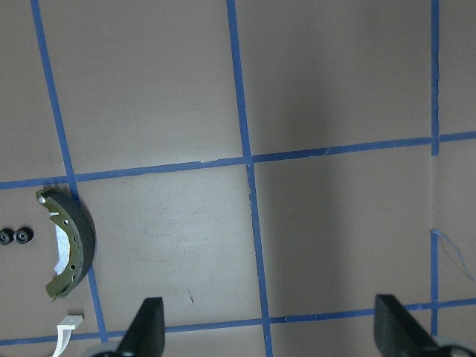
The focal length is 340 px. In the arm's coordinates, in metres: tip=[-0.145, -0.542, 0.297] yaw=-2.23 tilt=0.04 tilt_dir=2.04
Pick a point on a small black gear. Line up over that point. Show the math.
Small black gear: pixel (24, 234)
Spot straight below the gripper: (254, 189)
Offset right in the picture: about -0.318 m
Offset up in the picture: about -0.057 m
Picture right, in the arm's axes = (cos(yaw), sin(yaw)) = (cos(-2.23), sin(-2.23)) = (-0.612, -0.790)
Picture up, in the arm's axes = (-sin(yaw), cos(yaw)) = (0.790, -0.612)
Move = offset right * picture right + offset up * picture up = -0.318 * (-0.612, -0.790) + (-0.057) * (0.790, -0.612) = (0.150, 0.286) m
Target = tip + move = (-0.145, -0.542) + (0.150, 0.286) = (0.005, -0.256) m
Length of the move = sqrt(0.150^2 + 0.286^2) = 0.323 m
Already lined up (within 0.02 m)? 0.323 >= 0.02, so no
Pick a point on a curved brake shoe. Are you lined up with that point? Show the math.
Curved brake shoe: pixel (75, 232)
Spot straight below the gripper: (254, 189)
Offset right in the picture: about -0.237 m
Offset up in the picture: about -0.050 m
Picture right, in the arm's axes = (cos(yaw), sin(yaw)) = (cos(-2.23), sin(-2.23)) = (-0.612, -0.790)
Picture up, in the arm's axes = (-sin(yaw), cos(yaw)) = (0.790, -0.612)
Move = offset right * picture right + offset up * picture up = -0.237 * (-0.612, -0.790) + (-0.050) * (0.790, -0.612) = (0.106, 0.218) m
Target = tip + move = (-0.145, -0.542) + (0.106, 0.218) = (-0.039, -0.324) m
Length of the move = sqrt(0.106^2 + 0.218^2) = 0.242 m
Lined up (within 0.02 m)? 0.242 >= 0.02, so no
